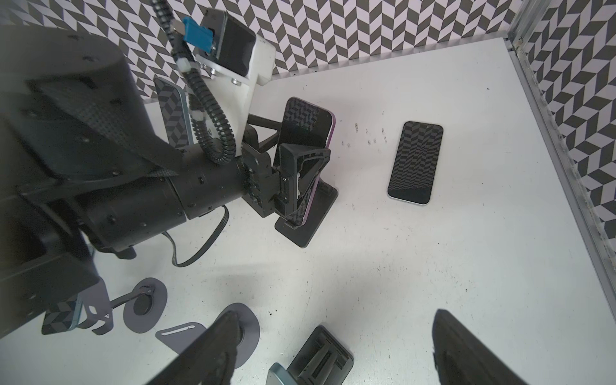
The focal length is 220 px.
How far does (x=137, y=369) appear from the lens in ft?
1.174

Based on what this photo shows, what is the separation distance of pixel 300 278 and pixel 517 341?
1.010ft

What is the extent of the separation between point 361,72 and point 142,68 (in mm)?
525

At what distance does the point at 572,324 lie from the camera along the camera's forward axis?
11.04 inches

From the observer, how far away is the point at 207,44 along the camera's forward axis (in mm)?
157

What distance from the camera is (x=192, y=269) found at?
39.7 centimetres

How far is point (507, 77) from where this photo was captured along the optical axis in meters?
0.428

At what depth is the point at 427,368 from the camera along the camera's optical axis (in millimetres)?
290

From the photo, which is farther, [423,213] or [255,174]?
[423,213]

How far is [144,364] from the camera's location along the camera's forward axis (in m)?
0.358

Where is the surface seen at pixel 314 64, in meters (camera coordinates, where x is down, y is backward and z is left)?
(-0.299, -0.511, 0.013)

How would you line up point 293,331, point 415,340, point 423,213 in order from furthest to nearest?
point 423,213
point 293,331
point 415,340

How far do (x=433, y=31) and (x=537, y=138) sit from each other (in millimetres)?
282

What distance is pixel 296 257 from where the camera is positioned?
0.371m

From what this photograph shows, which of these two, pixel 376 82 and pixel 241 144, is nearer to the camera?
pixel 241 144

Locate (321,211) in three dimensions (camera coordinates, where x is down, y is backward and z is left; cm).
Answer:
(2.1, -38.5, -0.2)

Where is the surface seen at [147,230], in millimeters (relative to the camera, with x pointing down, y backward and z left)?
(21, -158, 128)

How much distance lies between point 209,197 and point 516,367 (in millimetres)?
413

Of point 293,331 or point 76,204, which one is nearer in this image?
point 76,204

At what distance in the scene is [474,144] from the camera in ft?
1.276

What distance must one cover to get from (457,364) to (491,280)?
31.4 centimetres

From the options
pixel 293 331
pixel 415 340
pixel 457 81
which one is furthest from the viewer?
pixel 457 81

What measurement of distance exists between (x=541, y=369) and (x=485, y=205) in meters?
0.208
